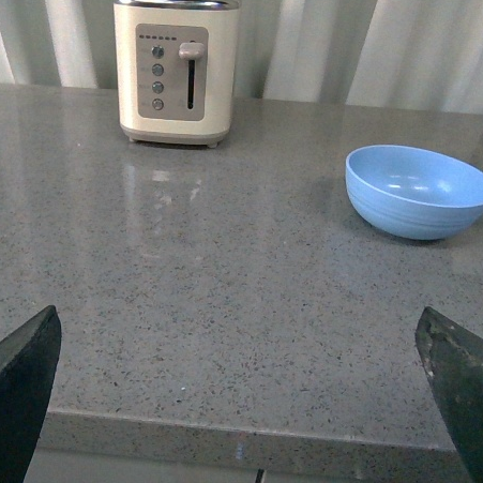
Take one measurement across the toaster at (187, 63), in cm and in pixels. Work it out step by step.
True span ≈ 14.1 cm
Opposite edges: (117, 59), (234, 67)
Span in pixels = √((234 − 117)² + (67 − 59)²) = 117 px
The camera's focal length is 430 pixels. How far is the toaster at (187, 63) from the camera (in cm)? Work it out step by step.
Distance = focal length × true span / span in pixels = 430 × 14.1 / 117 = 51.8 cm
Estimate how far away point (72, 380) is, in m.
0.26
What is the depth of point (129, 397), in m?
0.25
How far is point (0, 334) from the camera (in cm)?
28.5
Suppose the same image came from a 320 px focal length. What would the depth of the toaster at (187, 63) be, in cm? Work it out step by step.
Distance = focal length × true span / span in pixels = 320 × 14.1 / 117 = 38.6 cm
